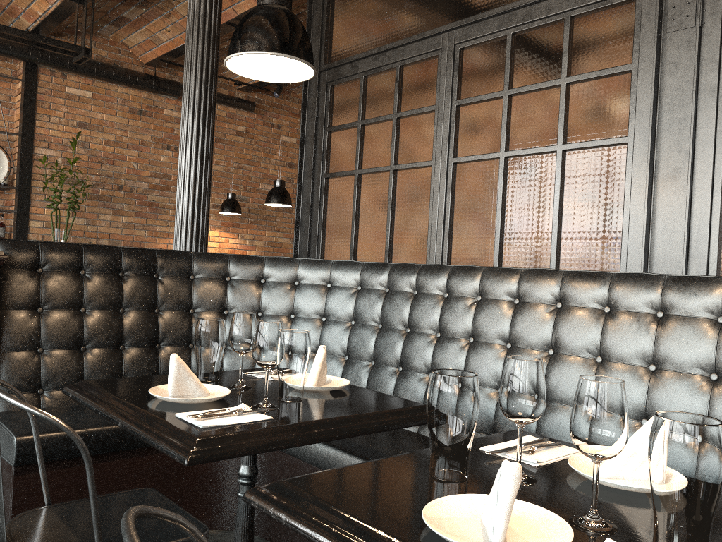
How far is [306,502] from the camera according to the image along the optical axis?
1089 millimetres

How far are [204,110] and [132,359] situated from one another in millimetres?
1572

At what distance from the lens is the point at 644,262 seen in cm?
248

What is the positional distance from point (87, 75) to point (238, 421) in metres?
6.49

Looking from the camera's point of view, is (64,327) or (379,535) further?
(64,327)

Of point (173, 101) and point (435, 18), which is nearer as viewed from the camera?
point (435, 18)

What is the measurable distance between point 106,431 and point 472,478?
1.67 meters

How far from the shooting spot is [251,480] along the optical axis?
6.36 ft

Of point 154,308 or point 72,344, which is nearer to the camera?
point 72,344

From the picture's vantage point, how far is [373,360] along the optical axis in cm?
292

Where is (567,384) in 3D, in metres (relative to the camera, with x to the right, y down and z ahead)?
(0.72, 0.39, 2.17)

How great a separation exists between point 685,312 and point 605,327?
26 centimetres

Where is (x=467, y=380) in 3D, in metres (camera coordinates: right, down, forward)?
(0.21, 0.21, 1.21)

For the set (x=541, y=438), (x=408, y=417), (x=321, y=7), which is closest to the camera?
(x=541, y=438)

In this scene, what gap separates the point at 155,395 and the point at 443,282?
1371 millimetres

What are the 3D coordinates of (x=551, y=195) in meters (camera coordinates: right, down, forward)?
(0.87, -0.34, 2.85)

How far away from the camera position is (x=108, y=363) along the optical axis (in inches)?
113

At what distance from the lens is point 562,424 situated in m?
2.15

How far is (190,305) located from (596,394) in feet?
8.15

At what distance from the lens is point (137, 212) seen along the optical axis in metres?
7.54

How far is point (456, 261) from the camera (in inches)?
128

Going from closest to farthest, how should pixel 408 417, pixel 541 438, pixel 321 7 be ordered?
1. pixel 541 438
2. pixel 408 417
3. pixel 321 7

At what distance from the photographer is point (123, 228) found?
24.4ft
